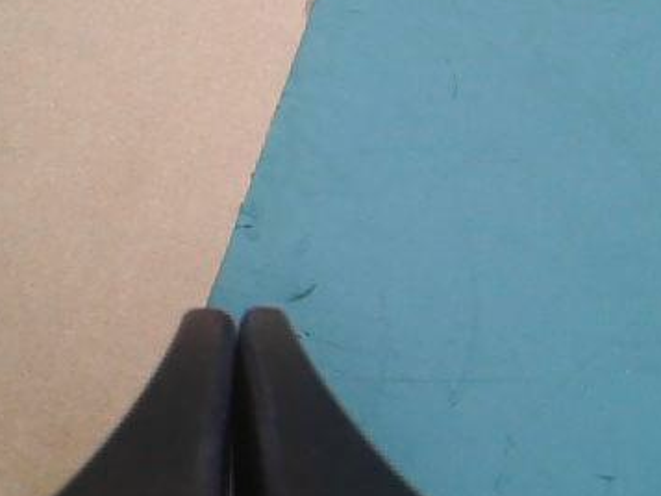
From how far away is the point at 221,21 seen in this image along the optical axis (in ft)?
0.813

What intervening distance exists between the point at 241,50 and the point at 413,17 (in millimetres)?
50

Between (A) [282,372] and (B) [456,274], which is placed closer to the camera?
(A) [282,372]

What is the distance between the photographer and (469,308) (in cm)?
25.0

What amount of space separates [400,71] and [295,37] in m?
0.031

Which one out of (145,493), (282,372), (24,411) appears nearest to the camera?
(145,493)

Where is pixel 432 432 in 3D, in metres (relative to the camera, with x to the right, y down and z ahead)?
(0.025, 0.046, 0.245)

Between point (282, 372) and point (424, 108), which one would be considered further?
point (424, 108)

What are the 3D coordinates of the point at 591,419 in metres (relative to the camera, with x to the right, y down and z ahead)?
(0.065, 0.043, 0.251)

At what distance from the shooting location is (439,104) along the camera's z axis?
0.839 feet

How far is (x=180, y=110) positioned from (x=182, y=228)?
0.032m

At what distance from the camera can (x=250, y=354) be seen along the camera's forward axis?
10.5 cm

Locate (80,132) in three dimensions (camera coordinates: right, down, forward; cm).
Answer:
(-6.7, -3.0, 23.8)

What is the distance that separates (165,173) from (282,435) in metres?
0.160

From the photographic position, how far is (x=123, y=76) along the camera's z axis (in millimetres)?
241

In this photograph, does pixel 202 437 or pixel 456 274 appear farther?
pixel 456 274

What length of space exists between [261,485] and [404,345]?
0.539 feet

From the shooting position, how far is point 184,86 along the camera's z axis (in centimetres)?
24.4

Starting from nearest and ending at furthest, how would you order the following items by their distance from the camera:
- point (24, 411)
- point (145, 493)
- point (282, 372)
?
point (145, 493) < point (282, 372) < point (24, 411)

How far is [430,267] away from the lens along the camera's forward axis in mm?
250

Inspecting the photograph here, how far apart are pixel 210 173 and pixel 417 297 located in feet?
0.209

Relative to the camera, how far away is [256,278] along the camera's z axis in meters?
0.242

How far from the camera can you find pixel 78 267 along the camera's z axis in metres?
0.233
